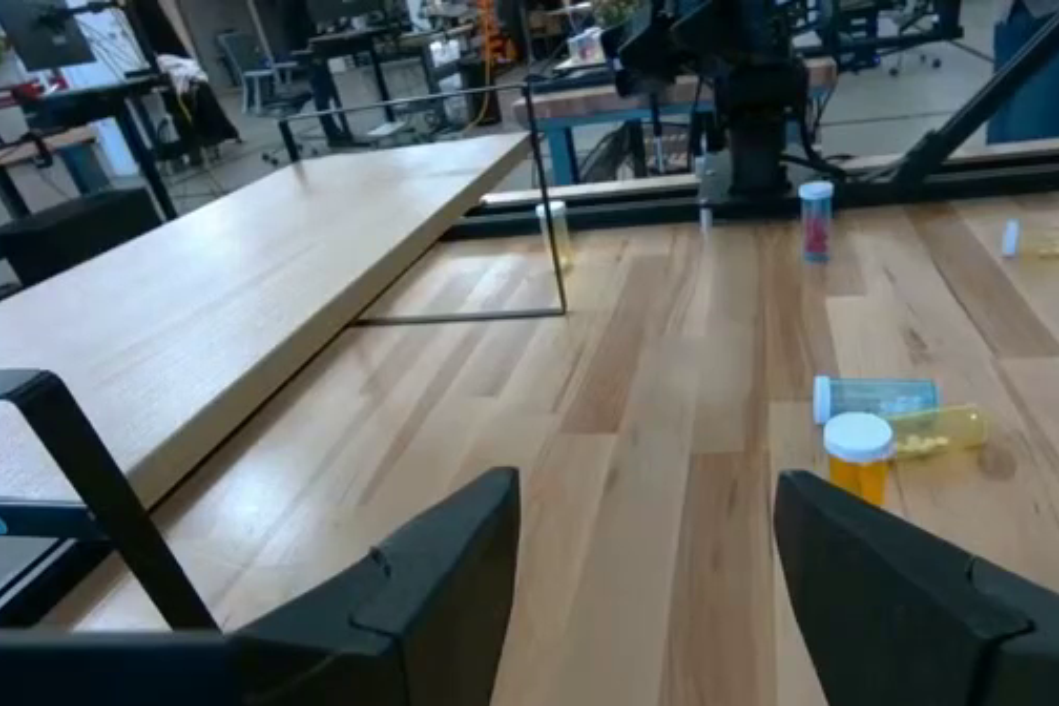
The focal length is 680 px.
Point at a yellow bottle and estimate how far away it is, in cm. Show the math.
Location: (858, 433)
Edge pixels: (828, 459), (887, 459)
Size in pixels = 887 - 828 = 59 px
Actual size ~ 2.2 cm
Distance from the camera = focal length * actual size / size in pixels = 680 * 2.2 / 59 = 25.4 cm
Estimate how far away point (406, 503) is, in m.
0.38
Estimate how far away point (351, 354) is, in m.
0.56
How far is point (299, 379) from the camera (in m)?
0.53
